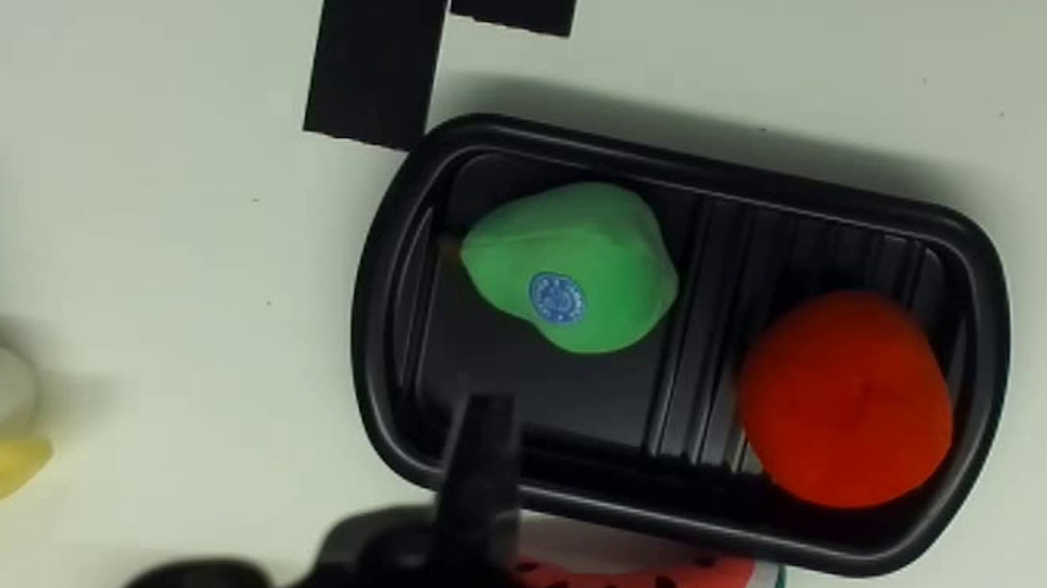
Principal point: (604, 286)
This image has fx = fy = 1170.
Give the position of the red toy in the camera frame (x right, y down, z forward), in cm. 8.8, 4.2, 41.5
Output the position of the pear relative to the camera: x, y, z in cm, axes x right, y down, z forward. -0.5, -0.9, 42.0
